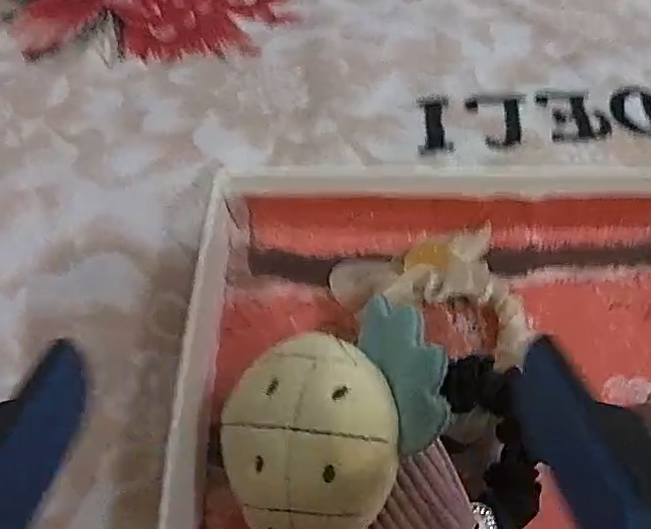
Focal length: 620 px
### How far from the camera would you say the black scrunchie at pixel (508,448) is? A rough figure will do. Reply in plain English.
The camera is 17 cm from the black scrunchie at pixel (508,448).

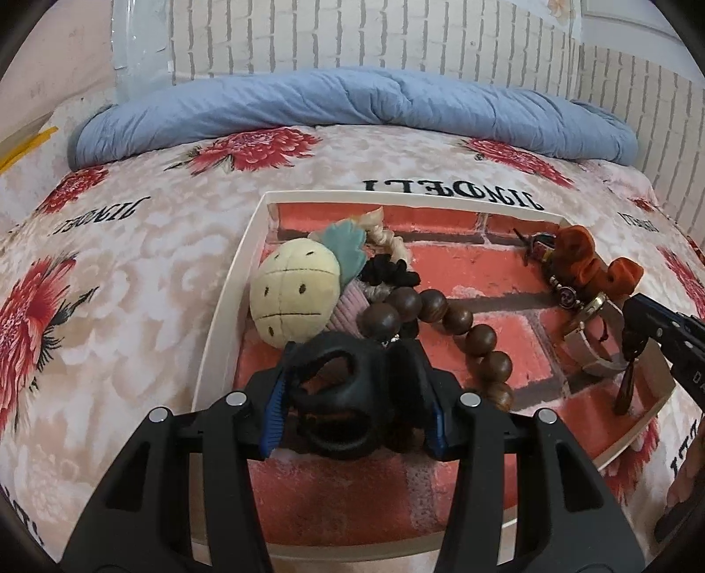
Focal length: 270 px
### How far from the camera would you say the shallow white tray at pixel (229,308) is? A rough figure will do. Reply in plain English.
The camera is 14 cm from the shallow white tray at pixel (229,308).

